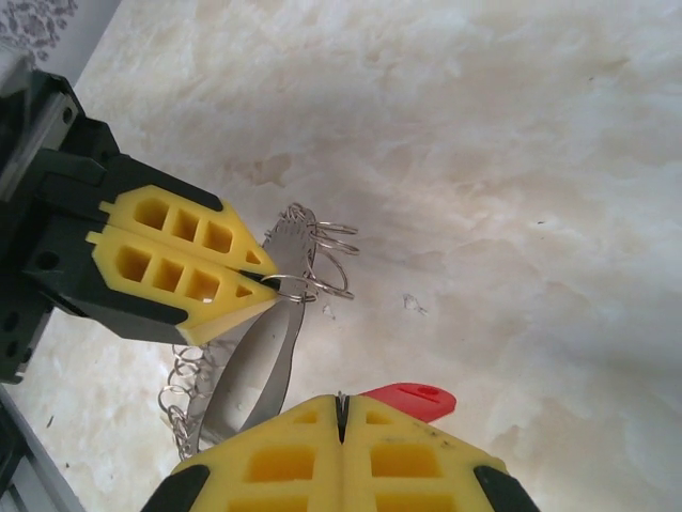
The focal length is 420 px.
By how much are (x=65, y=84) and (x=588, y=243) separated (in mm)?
217

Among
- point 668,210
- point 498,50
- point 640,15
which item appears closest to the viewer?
point 668,210

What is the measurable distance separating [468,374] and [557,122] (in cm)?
13.3

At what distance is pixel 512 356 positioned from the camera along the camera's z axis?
18.4 centimetres

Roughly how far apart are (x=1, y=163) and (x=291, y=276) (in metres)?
0.102

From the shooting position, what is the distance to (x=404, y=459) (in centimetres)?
7.1

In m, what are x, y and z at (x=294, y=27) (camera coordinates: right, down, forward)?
(-0.041, -0.201, 0.370)

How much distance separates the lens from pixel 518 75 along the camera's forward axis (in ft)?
0.761

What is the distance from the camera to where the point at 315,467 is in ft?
0.206

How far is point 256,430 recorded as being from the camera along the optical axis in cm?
7.5

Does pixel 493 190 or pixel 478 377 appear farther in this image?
pixel 493 190

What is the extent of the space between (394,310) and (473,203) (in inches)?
2.73

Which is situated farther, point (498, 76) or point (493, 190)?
point (498, 76)

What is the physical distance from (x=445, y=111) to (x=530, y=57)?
0.173 ft

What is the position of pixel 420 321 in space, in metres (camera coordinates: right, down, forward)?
(0.040, 0.033, 0.212)

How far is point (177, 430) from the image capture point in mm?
270

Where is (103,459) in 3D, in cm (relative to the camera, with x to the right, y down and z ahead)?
(-17.4, 14.8, 30.2)

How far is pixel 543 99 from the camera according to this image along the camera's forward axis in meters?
0.219

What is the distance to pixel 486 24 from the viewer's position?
0.842 feet

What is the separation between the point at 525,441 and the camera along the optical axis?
16.9 cm

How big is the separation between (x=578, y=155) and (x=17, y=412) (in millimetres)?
497

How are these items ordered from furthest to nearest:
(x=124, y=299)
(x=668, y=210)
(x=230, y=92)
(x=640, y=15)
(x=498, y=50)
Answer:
(x=230, y=92) > (x=498, y=50) > (x=640, y=15) > (x=668, y=210) > (x=124, y=299)
